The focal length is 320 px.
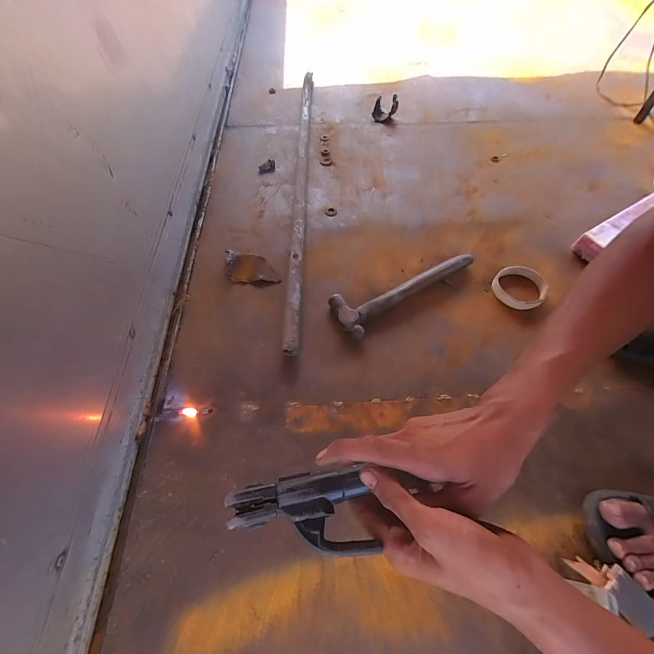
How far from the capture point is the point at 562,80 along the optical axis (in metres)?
1.029

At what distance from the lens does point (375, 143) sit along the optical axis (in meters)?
0.821

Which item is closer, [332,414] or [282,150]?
[332,414]

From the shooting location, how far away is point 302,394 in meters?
0.474

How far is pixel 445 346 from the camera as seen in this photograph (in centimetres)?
51.7

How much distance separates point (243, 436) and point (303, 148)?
25.85 inches

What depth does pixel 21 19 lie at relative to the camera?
0.953 feet

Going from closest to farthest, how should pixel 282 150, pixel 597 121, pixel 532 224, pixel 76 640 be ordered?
pixel 76 640
pixel 532 224
pixel 282 150
pixel 597 121

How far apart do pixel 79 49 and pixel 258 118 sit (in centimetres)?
58.0

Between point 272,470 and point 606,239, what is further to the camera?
point 606,239

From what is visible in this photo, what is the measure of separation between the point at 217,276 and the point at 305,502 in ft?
1.458

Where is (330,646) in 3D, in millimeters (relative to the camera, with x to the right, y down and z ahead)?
(4, 325, 324)

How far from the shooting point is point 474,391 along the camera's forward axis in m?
0.469

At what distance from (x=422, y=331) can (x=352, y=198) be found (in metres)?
0.351

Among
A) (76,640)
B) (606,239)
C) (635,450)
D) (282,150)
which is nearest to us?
(76,640)

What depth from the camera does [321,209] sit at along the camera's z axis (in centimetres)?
67.8

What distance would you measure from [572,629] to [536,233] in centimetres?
65.6

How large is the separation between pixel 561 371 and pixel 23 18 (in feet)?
1.887

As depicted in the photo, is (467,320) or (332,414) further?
(467,320)

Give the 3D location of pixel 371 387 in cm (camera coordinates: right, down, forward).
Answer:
(6.8, 9.1, 48.4)

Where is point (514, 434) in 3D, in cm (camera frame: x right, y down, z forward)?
(15.3, 8.8, 26.1)

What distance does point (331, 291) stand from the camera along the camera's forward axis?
22.91 inches

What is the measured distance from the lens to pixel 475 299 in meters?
0.574
